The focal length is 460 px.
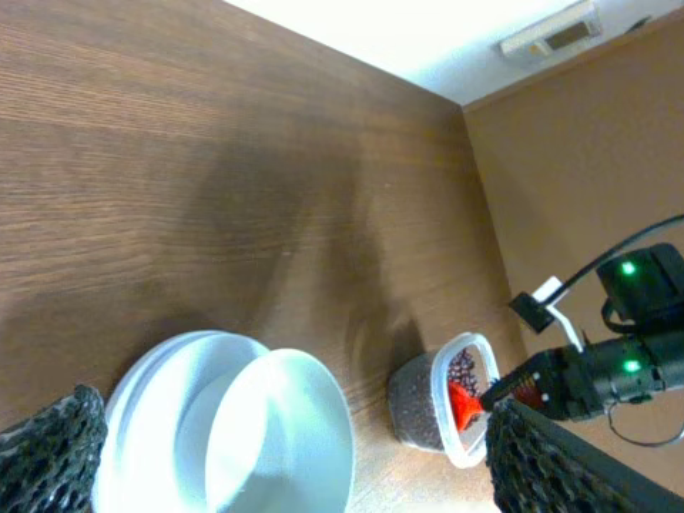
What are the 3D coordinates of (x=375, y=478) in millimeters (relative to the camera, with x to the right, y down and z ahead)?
(32, 218, 457)

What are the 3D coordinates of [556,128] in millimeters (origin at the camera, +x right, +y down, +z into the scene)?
(407, -244, 915)

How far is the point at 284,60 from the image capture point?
0.495m

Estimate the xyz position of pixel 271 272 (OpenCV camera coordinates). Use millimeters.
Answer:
(-63, 14, 404)

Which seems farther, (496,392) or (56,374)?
(496,392)

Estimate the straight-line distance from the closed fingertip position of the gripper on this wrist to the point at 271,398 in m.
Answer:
0.226

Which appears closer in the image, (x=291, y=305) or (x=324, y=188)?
(x=291, y=305)

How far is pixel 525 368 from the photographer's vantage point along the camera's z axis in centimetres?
47.5

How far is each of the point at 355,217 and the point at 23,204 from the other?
0.351 m

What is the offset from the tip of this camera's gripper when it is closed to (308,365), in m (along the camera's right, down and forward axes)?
(-0.013, 0.035, 0.195)

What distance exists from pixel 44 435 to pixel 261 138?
0.393 m

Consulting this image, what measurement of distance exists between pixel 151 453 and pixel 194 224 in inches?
6.70

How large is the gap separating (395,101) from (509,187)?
1.207 ft

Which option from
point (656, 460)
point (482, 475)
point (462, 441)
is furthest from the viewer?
point (656, 460)

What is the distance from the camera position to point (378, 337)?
520 mm

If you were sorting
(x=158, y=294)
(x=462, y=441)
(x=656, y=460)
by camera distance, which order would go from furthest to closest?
(x=656, y=460) > (x=462, y=441) > (x=158, y=294)

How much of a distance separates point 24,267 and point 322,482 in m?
0.222

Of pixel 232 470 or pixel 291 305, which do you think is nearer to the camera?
pixel 232 470

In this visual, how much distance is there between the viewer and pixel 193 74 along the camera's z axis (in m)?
0.381

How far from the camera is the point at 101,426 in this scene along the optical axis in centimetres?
9.2

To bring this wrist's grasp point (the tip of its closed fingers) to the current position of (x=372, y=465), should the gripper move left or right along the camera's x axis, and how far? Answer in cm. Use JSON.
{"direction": "right", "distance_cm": 3.8}

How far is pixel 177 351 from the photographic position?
26.8 centimetres

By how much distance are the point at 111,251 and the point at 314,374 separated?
0.500 ft

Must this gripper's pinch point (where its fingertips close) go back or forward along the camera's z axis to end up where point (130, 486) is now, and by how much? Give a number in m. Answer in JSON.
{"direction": "forward", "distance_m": 0.131}

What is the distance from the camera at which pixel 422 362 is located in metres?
0.499

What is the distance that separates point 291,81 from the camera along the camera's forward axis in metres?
0.499

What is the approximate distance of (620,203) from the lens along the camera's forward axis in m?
0.861
